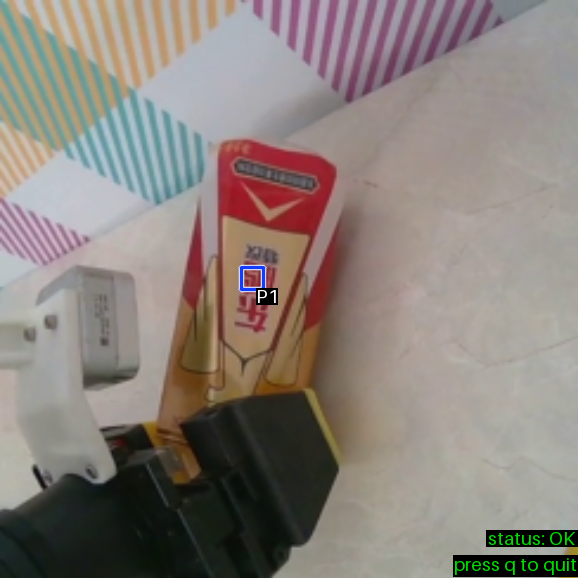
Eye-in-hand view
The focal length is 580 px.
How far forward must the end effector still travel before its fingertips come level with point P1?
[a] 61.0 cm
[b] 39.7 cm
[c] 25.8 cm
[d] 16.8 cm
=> [d] 16.8 cm
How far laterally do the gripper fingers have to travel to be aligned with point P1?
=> Left 0.5 cm.
